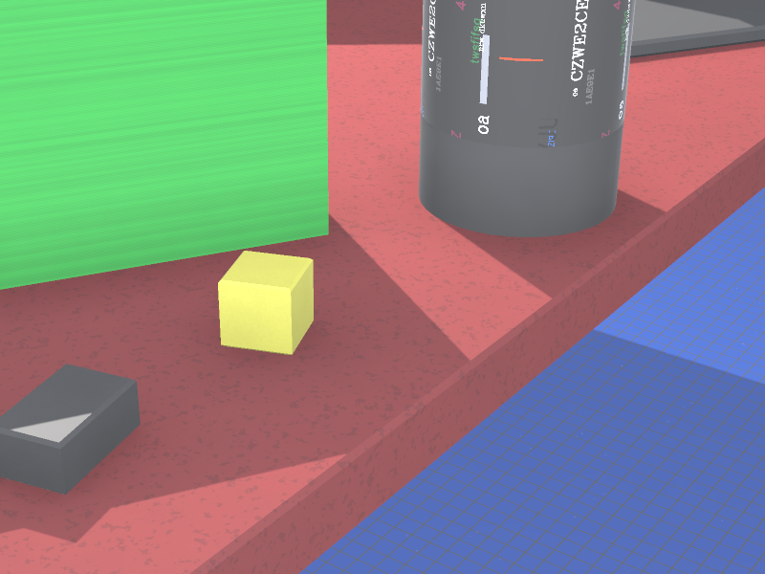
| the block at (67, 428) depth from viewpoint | 40.0 cm |
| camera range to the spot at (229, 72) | 52.0 cm |
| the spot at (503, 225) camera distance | 56.6 cm |
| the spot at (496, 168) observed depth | 55.5 cm |
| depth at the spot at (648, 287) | 192.6 cm |
